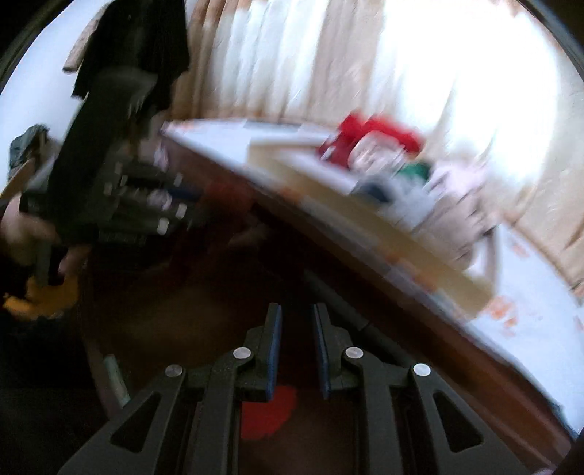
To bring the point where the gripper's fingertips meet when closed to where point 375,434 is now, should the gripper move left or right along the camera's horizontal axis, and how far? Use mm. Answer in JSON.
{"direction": "right", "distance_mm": 20}

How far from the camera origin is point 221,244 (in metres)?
0.19

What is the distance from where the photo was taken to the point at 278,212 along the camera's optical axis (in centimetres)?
22.4

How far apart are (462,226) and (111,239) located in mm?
248

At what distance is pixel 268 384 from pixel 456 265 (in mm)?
144

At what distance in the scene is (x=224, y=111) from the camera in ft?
3.50

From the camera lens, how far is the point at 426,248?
0.14m

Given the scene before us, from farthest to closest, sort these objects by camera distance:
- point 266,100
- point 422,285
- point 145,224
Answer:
1. point 266,100
2. point 422,285
3. point 145,224

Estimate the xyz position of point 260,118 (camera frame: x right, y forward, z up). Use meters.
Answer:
(-0.160, 0.896, 0.617)

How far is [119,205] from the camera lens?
108 millimetres

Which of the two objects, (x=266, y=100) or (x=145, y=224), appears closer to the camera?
(x=145, y=224)

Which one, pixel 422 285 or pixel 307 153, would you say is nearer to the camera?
pixel 422 285

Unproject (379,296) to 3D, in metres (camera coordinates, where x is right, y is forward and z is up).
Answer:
(0.068, 0.169, -0.036)

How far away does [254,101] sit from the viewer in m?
0.86

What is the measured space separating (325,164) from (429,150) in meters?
0.44

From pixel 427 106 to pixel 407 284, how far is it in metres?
0.62

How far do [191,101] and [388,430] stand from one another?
1756 millimetres

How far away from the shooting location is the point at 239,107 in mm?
957

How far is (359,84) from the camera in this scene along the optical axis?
0.58 meters

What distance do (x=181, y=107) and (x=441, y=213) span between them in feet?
5.54

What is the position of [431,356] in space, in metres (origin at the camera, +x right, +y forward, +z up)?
(0.115, 0.148, -0.088)

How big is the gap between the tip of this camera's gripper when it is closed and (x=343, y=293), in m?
0.09

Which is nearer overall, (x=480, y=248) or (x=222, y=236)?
(x=222, y=236)

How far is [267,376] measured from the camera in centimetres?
7.0

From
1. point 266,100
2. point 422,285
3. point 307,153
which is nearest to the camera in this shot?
point 422,285

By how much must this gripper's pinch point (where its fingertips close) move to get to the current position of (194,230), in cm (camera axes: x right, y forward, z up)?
(-7.5, 2.4, 5.2)

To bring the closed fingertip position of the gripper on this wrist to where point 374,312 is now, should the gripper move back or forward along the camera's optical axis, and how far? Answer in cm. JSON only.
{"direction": "forward", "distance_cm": 5.1}
